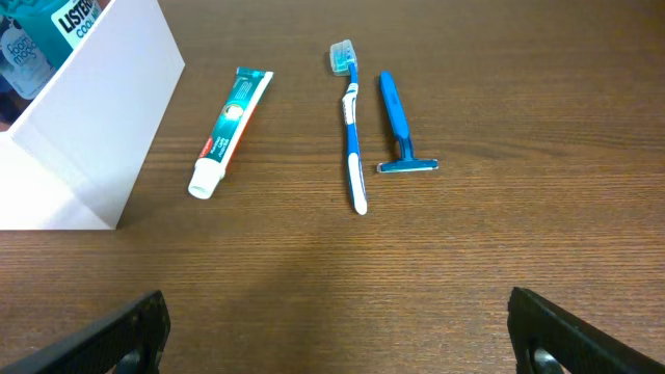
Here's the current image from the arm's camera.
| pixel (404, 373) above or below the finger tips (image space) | Below. |
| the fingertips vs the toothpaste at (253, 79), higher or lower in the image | Lower. |
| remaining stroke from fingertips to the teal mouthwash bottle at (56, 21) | 165 mm. |
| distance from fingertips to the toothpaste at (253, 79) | 263 mm. |
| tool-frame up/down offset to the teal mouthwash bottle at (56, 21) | Up: 78 mm. |
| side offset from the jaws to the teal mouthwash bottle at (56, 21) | Left: 176 mm. |
